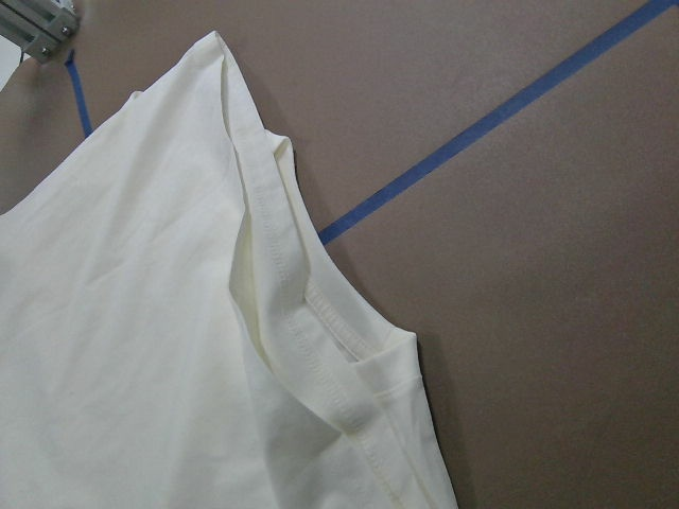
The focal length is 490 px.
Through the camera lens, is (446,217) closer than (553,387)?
No

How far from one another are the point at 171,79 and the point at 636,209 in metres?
0.368

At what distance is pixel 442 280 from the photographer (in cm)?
27.3

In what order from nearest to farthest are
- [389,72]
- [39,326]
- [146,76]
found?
[389,72]
[39,326]
[146,76]

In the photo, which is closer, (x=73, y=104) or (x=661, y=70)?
(x=661, y=70)

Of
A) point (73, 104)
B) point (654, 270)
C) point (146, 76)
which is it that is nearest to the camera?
point (654, 270)

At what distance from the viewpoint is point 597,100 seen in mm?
260

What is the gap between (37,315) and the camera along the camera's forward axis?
42.4 centimetres

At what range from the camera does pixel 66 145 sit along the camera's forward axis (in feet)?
1.562

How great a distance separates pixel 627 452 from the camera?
215mm

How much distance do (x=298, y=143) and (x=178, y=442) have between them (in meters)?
0.214

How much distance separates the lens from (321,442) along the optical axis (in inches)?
10.50

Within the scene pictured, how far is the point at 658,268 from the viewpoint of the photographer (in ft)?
0.747

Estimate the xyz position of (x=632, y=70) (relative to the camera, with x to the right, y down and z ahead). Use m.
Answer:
(0.153, -0.096, 0.256)

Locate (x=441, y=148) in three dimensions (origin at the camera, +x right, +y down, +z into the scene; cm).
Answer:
(6.1, -6.2, 29.5)

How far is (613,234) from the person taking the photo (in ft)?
0.787

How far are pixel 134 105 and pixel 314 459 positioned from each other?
346 millimetres

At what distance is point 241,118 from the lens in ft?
1.226

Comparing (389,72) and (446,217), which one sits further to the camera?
(389,72)

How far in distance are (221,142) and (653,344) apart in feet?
1.020

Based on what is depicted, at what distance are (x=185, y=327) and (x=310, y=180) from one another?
0.133 m

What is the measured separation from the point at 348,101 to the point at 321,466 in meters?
0.231

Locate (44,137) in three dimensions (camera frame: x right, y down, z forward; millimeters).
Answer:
(-301, -118, 497)
